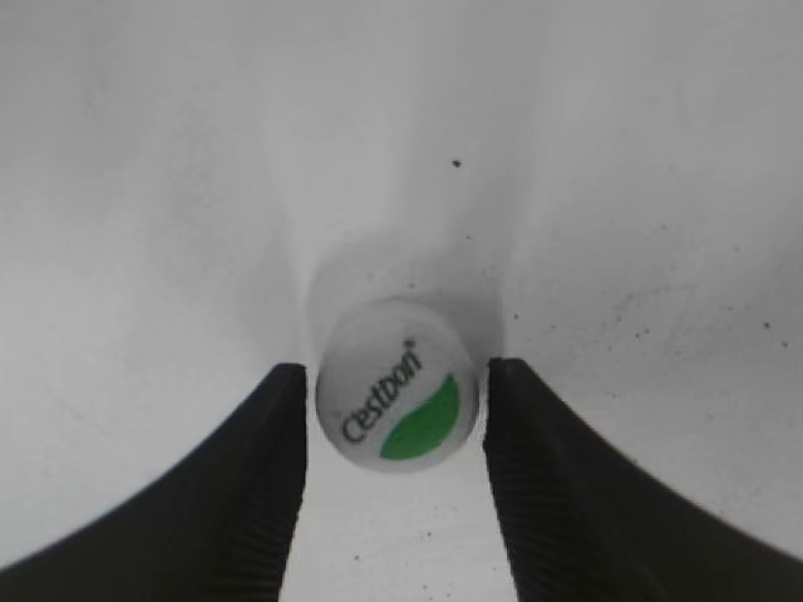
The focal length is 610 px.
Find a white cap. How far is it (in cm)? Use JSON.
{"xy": [398, 404], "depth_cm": 10.9}
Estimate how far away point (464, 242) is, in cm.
11.2
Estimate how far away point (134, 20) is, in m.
0.104
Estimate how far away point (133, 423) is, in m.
0.125
